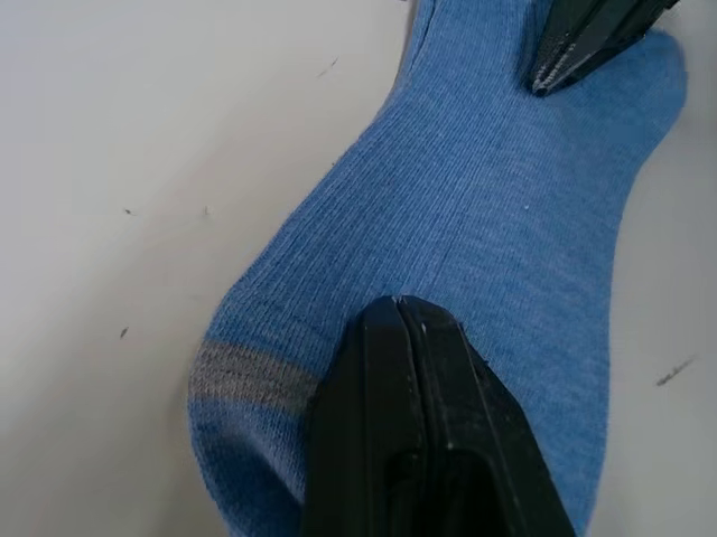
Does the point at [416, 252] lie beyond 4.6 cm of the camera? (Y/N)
Y
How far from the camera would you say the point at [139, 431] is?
8.7 cm
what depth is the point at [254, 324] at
8.4 cm
